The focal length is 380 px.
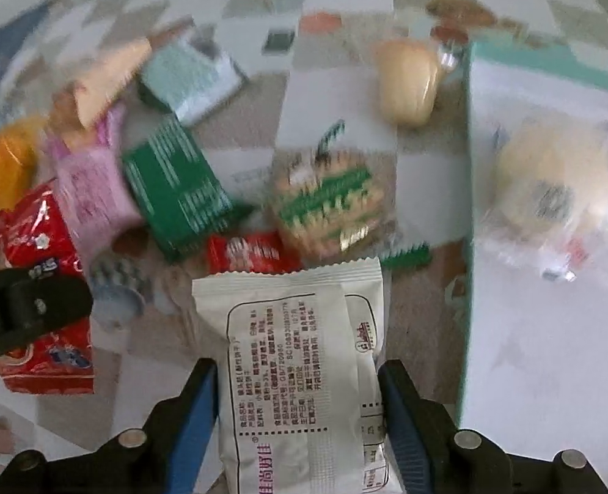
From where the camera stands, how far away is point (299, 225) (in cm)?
16.0

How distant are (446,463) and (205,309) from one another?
8.4cm

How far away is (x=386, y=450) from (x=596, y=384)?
0.121 meters

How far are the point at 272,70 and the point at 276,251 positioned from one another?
5.04 inches

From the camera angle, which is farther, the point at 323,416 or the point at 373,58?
the point at 373,58

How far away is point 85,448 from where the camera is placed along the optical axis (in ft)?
0.540

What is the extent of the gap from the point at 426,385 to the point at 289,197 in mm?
103

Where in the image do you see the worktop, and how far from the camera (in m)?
[350,9], 0.235 m

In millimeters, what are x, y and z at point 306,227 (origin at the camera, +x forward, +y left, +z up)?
(159, -1, 8)

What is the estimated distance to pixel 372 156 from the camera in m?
0.191

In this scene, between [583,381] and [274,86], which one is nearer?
[583,381]

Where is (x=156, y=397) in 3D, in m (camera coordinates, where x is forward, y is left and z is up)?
(0.169, 0.075, -0.076)

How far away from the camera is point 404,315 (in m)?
0.162

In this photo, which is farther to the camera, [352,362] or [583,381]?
[583,381]

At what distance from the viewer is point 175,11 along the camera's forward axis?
10.88 inches

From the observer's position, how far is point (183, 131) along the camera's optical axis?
0.189 meters

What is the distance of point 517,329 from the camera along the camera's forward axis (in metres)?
0.148

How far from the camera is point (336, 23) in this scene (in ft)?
0.758
